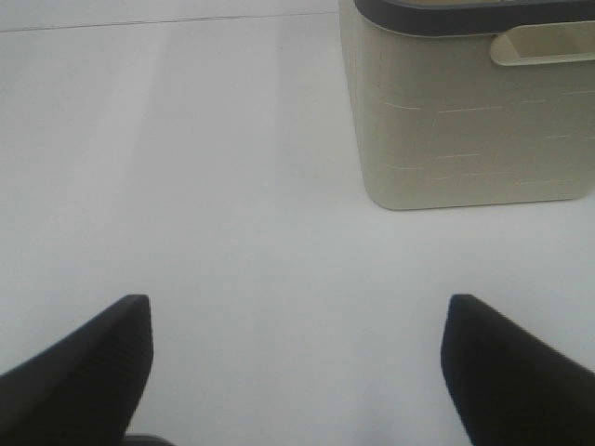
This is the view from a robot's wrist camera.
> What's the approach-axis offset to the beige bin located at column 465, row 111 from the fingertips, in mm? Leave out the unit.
226
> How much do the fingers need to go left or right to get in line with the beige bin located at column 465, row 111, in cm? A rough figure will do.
12 right
